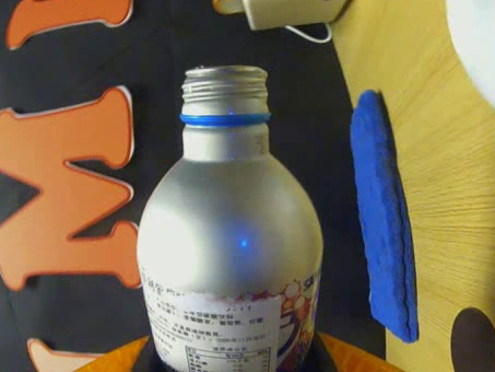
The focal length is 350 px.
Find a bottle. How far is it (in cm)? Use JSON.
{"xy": [230, 253], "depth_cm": 9.1}
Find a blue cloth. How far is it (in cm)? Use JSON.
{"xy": [385, 222], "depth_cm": 36.6}
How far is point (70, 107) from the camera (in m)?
0.543
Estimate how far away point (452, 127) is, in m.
0.232
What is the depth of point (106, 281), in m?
0.515
